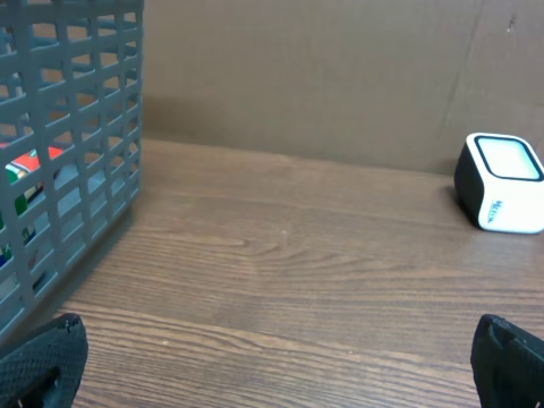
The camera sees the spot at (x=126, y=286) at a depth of 0.337 m.
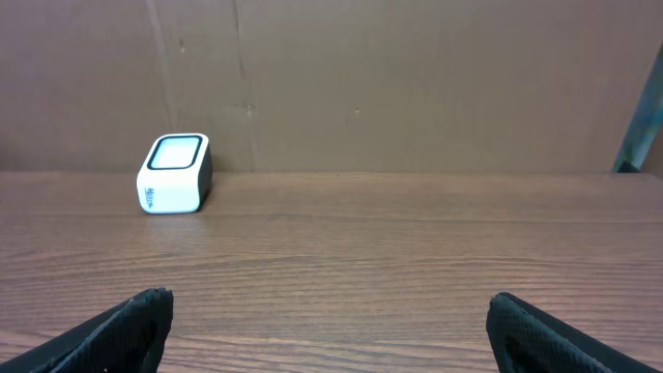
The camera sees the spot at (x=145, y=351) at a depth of 0.084 m.
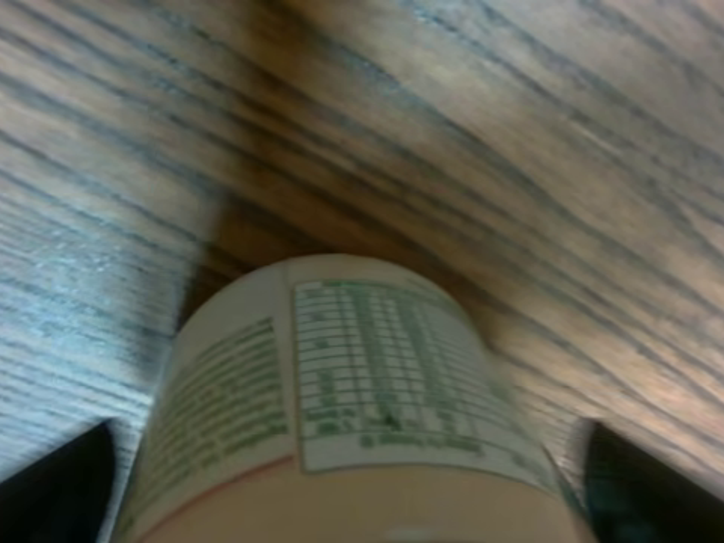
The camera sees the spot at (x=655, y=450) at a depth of 0.137 m.
